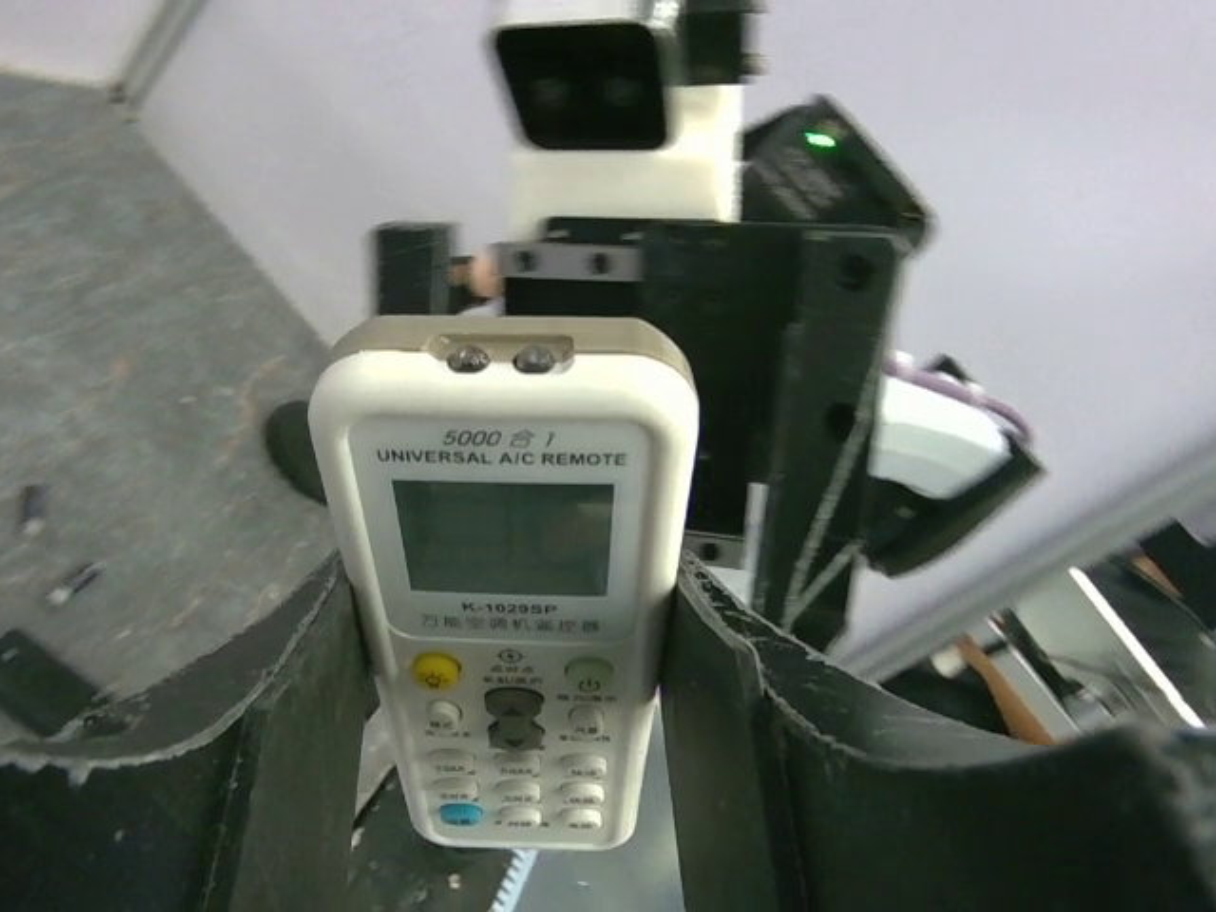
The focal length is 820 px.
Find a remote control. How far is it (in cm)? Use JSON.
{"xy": [502, 426], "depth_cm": 10.1}
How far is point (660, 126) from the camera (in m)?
0.201
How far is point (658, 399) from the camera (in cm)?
9.8
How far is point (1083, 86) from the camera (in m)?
0.679
